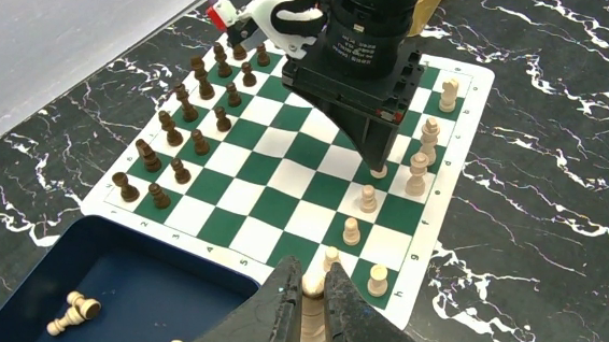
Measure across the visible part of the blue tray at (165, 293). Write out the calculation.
True size ≈ 18.0 cm
Edge pixels: (23, 282), (255, 282)
Apparent size = 255 − 23 = 232 px
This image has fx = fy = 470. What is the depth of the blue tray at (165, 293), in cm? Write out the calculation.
Distance from the camera = focal length × true size / apparent size = 470 × 18.0 / 232 = 36.5 cm
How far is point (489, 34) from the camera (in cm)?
55.8
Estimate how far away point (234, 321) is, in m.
0.094
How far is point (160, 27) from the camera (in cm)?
61.7
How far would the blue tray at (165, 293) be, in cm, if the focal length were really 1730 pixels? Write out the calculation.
Distance from the camera = focal length × true size / apparent size = 1730 × 18.0 / 232 = 134.2 cm
